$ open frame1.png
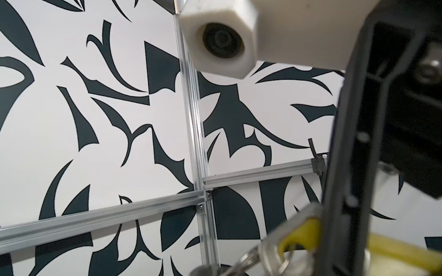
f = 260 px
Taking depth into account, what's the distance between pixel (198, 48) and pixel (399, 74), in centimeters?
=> They're about 7.9 cm apart.
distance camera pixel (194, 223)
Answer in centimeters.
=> Depth: 70.8 cm.
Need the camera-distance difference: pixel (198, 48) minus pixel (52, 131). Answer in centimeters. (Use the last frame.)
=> Approximately -31.1 cm.
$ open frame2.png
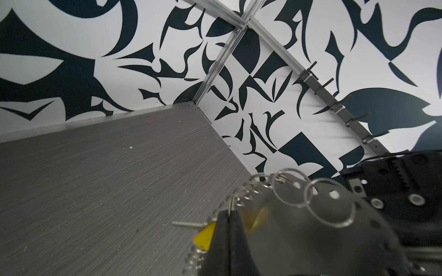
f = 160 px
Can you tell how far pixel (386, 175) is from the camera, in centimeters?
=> The depth is 12.9 cm.
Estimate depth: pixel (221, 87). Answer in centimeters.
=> Pixel (221, 87) sits about 78.6 cm away.
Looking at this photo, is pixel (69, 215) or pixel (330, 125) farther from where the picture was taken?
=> Pixel (330, 125), by depth.
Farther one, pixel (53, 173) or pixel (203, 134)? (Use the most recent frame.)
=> Pixel (203, 134) is further.
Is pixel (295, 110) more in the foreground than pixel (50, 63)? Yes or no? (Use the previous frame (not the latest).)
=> no
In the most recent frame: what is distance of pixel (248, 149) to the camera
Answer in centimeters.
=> 80.9 cm from the camera.
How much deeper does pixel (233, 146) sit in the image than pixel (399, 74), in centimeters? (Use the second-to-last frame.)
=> By about 64.9 cm.
